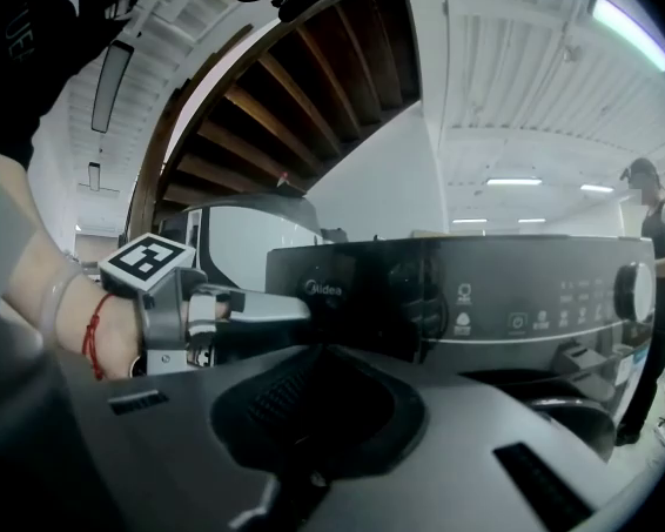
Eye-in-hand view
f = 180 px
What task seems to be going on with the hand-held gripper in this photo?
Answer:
Operating or handling a kitchen appliance
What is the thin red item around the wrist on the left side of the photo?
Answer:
It is a red string bracelet.
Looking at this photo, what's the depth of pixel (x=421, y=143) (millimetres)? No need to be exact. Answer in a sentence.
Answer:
It's about 1406 mm away.
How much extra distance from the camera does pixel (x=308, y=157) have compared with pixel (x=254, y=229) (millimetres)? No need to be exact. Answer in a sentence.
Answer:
It's 1002 mm deeper.
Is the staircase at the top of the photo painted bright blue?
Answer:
No, it's brown
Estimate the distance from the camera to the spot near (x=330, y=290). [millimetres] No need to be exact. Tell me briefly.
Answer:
Estimated at 176 mm.
